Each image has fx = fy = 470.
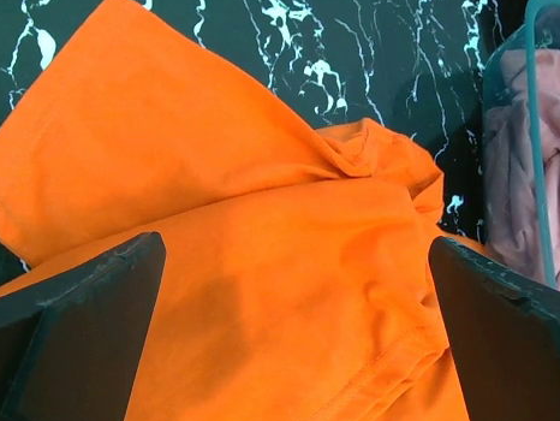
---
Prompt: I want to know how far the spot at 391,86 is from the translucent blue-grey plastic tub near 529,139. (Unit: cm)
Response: 11.2 cm

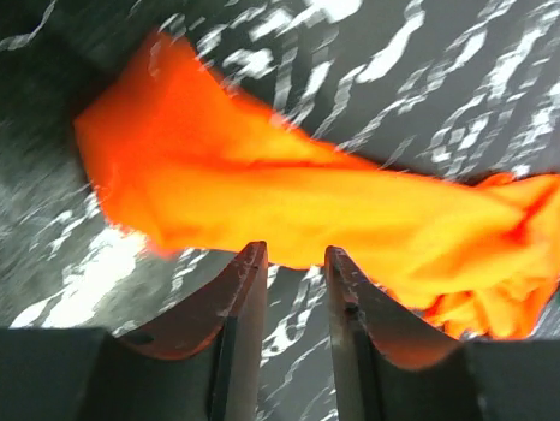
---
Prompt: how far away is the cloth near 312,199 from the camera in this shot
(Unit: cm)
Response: 24.2 cm

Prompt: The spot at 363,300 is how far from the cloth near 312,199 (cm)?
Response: 15.0 cm

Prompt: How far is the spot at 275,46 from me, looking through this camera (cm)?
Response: 21.2 cm

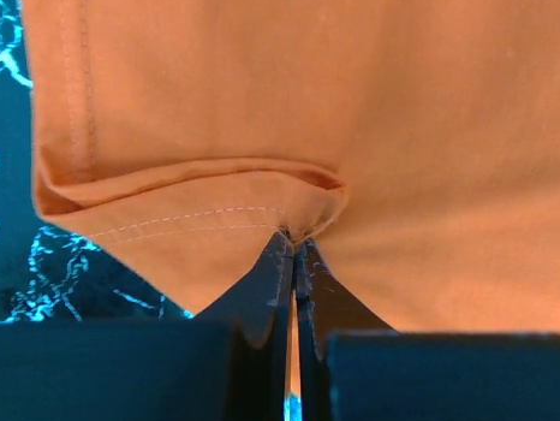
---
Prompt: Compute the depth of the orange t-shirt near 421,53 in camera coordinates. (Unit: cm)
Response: 12.4 cm

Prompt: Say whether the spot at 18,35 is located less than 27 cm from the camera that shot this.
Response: Yes

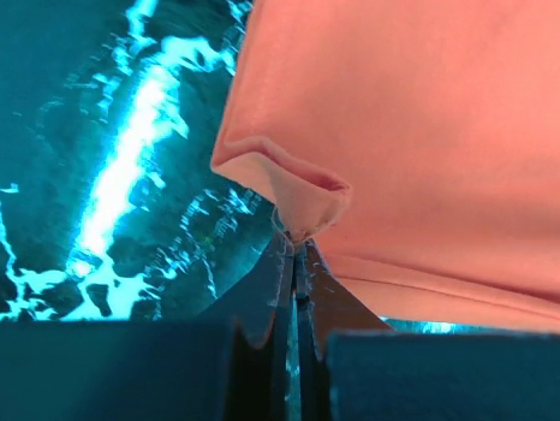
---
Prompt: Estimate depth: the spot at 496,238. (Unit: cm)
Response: 22.2 cm

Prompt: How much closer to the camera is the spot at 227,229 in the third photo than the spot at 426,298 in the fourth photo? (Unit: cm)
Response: 7.0 cm

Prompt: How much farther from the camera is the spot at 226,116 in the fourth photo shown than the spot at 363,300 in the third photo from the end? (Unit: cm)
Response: 10.9 cm

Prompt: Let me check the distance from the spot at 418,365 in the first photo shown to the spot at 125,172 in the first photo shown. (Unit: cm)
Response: 19.6 cm

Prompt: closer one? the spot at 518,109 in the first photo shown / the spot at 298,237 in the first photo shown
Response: The spot at 298,237 in the first photo shown

